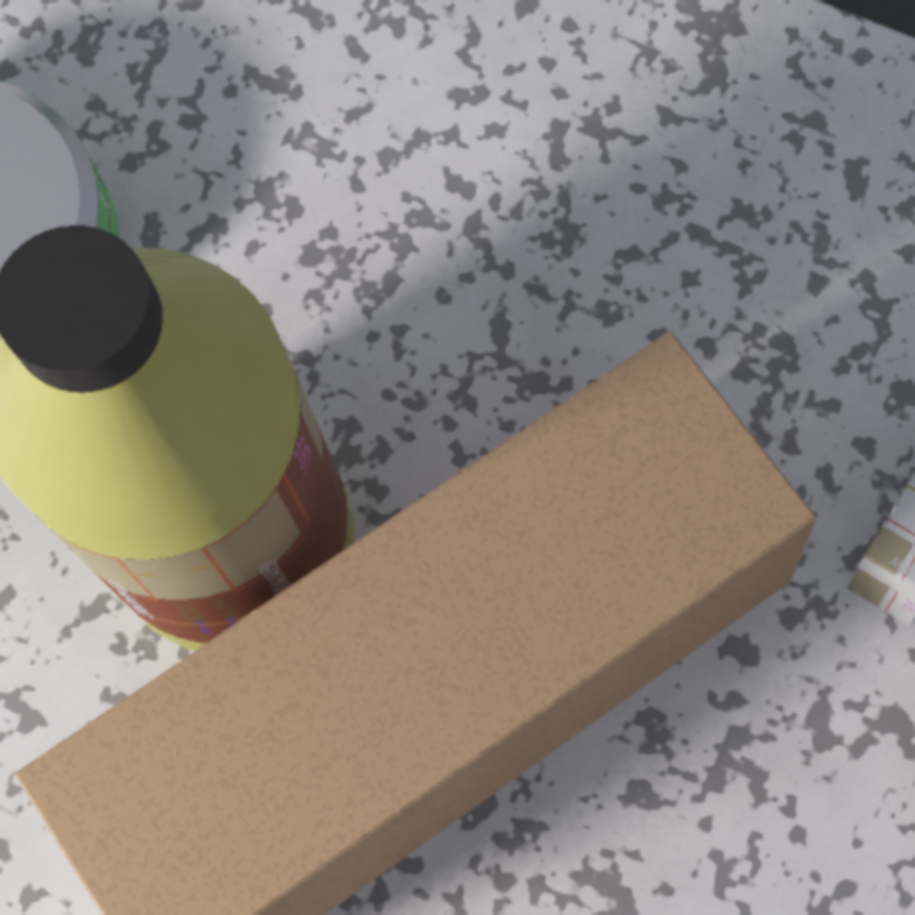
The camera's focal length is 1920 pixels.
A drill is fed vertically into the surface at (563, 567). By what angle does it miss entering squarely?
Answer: 0°
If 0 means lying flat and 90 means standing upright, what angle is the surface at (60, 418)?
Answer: 59°
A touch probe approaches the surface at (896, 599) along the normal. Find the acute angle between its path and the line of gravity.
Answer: 90°
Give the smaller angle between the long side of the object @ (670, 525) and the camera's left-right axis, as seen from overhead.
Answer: 34°
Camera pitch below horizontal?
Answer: 72°
